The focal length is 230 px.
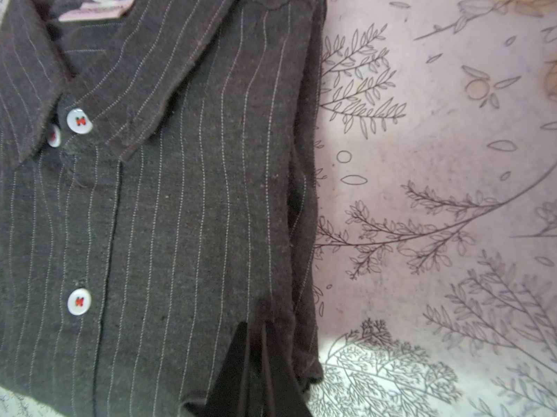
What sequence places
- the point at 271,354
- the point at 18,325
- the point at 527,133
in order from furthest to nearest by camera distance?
the point at 18,325 > the point at 527,133 > the point at 271,354

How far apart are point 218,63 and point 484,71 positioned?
11.2 centimetres

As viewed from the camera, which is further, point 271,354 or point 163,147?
point 163,147

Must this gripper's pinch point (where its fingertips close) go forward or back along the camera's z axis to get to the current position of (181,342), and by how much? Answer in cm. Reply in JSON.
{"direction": "forward", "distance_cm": 2.0}

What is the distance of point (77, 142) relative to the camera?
4.49 inches

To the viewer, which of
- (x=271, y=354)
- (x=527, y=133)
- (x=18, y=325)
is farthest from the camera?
(x=18, y=325)

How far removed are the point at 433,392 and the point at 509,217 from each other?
0.261 ft

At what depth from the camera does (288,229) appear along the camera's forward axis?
10.7 centimetres

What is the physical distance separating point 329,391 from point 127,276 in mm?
118

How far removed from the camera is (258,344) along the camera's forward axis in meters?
0.097

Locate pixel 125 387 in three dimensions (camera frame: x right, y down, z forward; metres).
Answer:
(-0.080, 0.087, 0.117)

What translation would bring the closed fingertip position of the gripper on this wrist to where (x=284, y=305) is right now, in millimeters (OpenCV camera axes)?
(12, -8, 11)

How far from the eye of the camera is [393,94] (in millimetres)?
110

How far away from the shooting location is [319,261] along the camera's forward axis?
122 mm

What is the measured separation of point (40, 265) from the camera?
123 millimetres

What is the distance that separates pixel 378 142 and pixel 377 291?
0.066 metres

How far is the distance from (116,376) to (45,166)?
11.4 centimetres

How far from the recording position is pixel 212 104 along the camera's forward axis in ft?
0.345

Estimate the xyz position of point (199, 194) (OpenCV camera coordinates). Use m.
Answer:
(-0.039, -0.006, 0.111)

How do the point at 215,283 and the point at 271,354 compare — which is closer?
the point at 271,354

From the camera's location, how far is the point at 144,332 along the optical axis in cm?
11.5

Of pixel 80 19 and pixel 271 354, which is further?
pixel 80 19

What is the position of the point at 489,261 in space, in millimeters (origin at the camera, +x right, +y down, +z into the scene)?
(87, 21, 107)

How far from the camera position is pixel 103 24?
113 millimetres

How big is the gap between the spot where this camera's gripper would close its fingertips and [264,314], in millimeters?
12

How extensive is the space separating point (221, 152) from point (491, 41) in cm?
11.9

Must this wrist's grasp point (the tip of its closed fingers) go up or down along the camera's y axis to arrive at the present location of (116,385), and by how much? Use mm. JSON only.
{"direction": "down", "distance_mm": 39}
